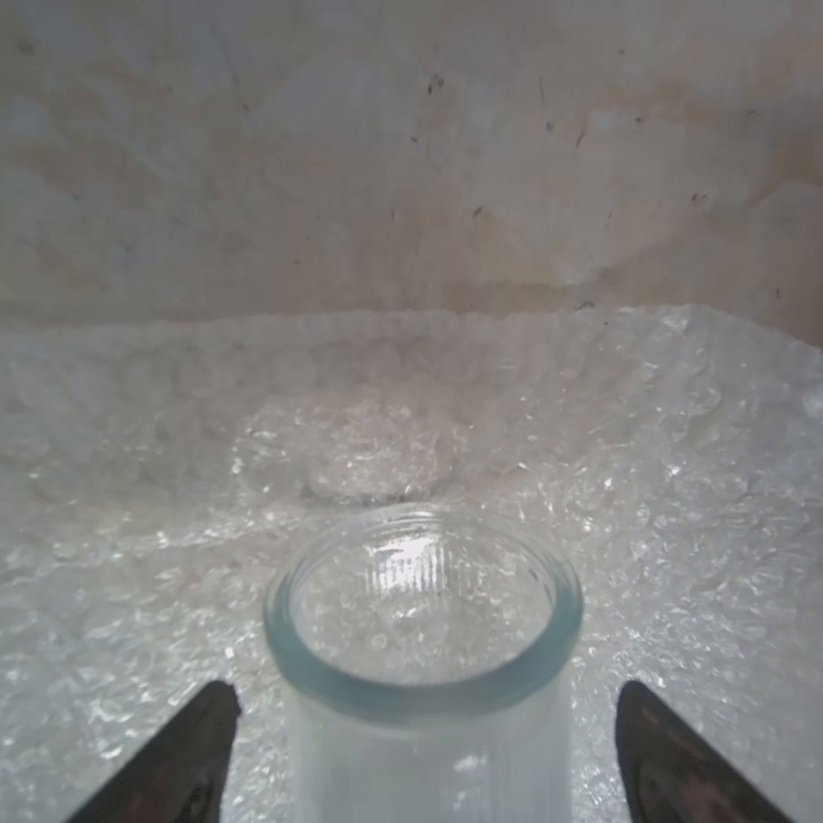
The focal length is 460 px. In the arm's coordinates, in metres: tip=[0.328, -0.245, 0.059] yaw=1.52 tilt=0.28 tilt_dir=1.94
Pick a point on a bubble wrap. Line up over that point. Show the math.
Bubble wrap: at (27, 509)
Where the gripper would land: (365, 557)
Error right in the picture ≈ -0.078 m
Error up in the picture ≈ 0.026 m
Picture right, in the arm's axes = (cos(yaw), sin(yaw)) = (cos(1.52), sin(1.52)) = (0.051, 0.999)
Picture up, in the arm's axes = (-sin(yaw), cos(yaw)) = (-0.999, 0.051)
Move = error right × picture right + error up × picture up = -0.078 × (0.051, 0.999) + 0.026 × (-0.999, 0.051) = (-0.030, -0.077) m
Goal = tip + move = (0.328, -0.245) + (-0.030, -0.077) = (0.298, -0.322) m
Distance to move = √((-0.030)² + (-0.077)²) = 0.083 m
Lined up before the move (within 0.02 m)? 0.083 ≥ 0.02, so no
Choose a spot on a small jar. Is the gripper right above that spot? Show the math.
Small jar: at (425, 610)
Where the gripper would land: (365, 557)
Error right in the picture ≈ 0.018 m
Error up in the picture ≈ -0.021 m
Picture right, in the arm's axes = (cos(yaw), sin(yaw)) = (cos(1.52), sin(1.52)) = (0.051, 0.999)
Picture up, in the arm's axes = (-sin(yaw), cos(yaw)) = (-0.999, 0.051)
Move = error right × picture right + error up × picture up = 0.018 × (0.051, 0.999) + (-0.021) × (-0.999, 0.051) = (0.022, 0.017) m
Goal = tip + move = (0.328, -0.245) + (0.022, 0.017) = (0.350, -0.228) m
Distance to move = √(0.022² + 0.017²) = 0.028 m
Lined up (within 0.02 m)? 0.028 ≥ 0.02, so no
